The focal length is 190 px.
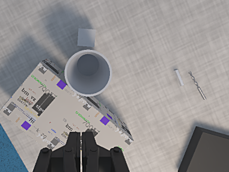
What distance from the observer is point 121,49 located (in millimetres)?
345

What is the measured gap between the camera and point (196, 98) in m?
0.390

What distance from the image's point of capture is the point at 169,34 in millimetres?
351

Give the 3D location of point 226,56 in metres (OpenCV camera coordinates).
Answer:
(0.202, -0.057, 0.377)

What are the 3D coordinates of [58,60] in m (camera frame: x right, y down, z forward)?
(-0.103, -0.046, 0.333)

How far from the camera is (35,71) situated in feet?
0.899

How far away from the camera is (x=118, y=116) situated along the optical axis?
14.88 inches

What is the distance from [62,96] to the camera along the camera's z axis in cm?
29.0

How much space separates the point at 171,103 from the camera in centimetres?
38.5

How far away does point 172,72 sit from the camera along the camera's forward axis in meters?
0.371

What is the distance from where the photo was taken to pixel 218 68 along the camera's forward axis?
1.250 feet
